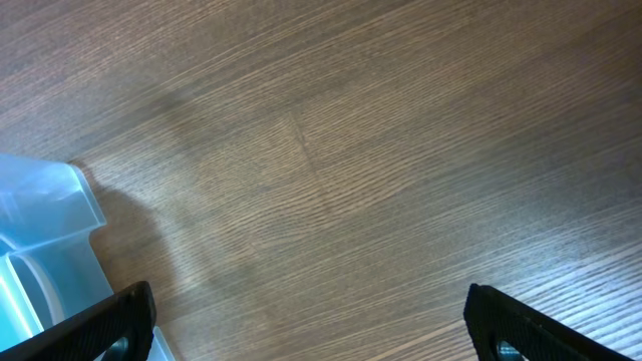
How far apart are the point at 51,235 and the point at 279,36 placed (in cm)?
24.2

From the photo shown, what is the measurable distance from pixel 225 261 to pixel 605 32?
371 millimetres

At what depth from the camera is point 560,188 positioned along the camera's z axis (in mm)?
268

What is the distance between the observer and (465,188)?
27.2 cm

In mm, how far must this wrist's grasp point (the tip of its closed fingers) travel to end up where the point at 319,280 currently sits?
193

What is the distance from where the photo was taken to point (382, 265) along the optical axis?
0.28m

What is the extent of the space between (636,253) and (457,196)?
15.0cm

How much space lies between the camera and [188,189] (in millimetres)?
287

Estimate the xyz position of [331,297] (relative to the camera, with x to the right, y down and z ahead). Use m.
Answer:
(0.012, 0.102, 0.280)

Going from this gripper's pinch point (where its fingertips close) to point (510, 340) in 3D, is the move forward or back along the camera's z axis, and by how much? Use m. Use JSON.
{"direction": "back", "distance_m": 0.019}

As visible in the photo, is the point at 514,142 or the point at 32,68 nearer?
the point at 514,142

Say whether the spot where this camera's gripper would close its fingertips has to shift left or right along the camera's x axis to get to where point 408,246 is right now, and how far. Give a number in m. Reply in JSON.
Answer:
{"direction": "right", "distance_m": 0.077}

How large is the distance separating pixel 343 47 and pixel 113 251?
272 mm

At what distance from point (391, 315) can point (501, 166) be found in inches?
6.12

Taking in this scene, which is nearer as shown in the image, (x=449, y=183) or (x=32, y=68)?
(x=449, y=183)

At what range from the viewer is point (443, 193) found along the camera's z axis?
0.27 m

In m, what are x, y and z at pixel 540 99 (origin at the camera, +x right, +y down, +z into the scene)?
(0.185, -0.066, 0.268)

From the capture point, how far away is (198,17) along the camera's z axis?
0.28 m

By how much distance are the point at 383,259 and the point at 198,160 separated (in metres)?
0.18

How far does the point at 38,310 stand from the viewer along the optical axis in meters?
0.21

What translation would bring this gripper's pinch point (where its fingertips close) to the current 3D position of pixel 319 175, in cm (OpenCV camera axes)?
(0.1, -3.8, 18.5)

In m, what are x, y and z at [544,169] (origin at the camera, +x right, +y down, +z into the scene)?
(0.188, -0.008, 0.268)

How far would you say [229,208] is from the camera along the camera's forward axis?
0.28 metres

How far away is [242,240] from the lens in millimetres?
285
